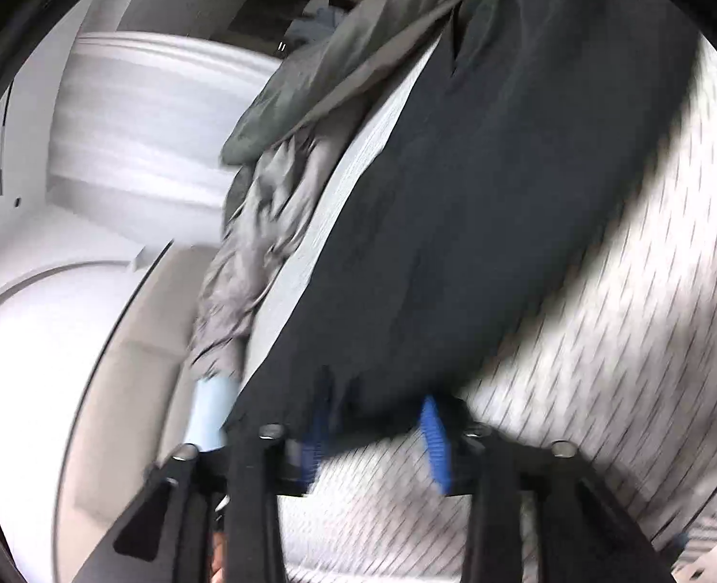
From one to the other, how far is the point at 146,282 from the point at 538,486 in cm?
198.4

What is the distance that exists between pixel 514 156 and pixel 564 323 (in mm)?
78

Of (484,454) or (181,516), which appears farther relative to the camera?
(484,454)

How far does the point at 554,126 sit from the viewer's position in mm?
91

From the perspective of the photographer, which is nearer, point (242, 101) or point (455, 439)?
point (455, 439)

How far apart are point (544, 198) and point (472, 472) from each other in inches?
3.99

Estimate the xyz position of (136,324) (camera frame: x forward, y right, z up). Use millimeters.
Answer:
(1262, -1215, -168)

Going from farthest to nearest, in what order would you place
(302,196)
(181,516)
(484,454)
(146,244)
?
(146,244), (302,196), (484,454), (181,516)

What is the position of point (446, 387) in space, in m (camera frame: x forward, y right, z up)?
(0.116, 0.037, -0.041)

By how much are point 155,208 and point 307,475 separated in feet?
7.21

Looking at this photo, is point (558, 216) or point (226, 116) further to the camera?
point (226, 116)

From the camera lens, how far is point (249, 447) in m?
0.07

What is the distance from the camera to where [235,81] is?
1269mm

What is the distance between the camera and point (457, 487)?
6.3cm

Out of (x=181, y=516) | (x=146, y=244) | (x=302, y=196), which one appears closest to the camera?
(x=181, y=516)

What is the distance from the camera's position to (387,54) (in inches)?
15.94

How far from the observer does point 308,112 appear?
1.738 ft

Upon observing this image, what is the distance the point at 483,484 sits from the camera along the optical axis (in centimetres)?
5.4

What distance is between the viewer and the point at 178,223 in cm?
176.8

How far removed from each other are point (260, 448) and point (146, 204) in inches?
86.67

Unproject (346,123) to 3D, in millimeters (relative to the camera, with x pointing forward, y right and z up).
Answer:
(614, -30, 396)

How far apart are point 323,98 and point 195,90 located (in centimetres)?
140.9

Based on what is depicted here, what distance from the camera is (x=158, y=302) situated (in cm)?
143.0
